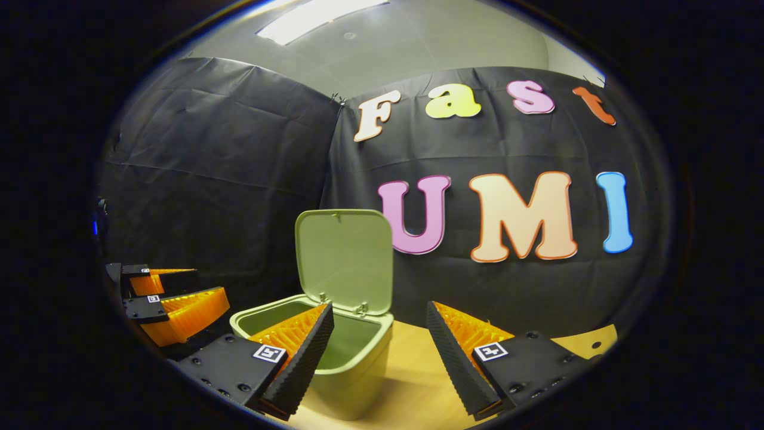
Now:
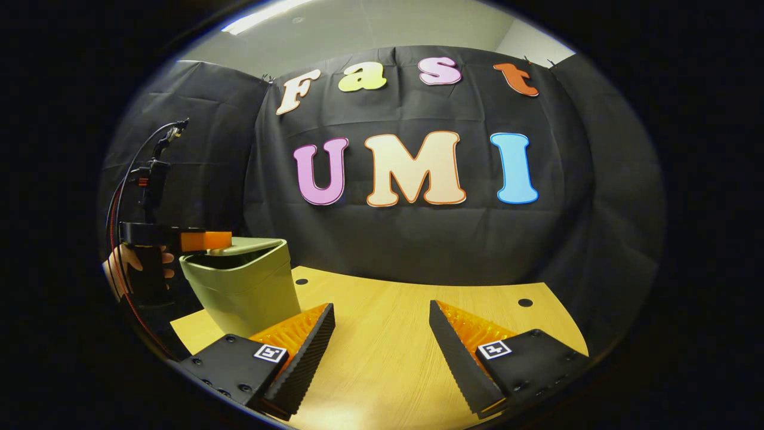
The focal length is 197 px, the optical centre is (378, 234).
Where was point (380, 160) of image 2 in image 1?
[489, 207]
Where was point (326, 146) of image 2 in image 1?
[421, 184]
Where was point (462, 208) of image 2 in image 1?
[570, 262]
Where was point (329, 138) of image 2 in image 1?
[425, 174]
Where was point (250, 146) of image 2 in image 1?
[324, 176]
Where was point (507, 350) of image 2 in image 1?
on the gripper
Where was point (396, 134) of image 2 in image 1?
[505, 174]
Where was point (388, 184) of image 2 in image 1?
[498, 236]
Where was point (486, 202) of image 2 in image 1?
[593, 254]
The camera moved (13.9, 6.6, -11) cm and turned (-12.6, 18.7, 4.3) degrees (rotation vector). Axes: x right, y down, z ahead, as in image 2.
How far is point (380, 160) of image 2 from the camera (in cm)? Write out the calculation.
In image 1: (489, 207)
Lens distortion: too large to triangulate
Depth by eye ≈ 69.6 cm
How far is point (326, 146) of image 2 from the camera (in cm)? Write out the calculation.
In image 1: (421, 184)
Lens distortion: too large to triangulate
Depth by eye ≈ 74.5 cm
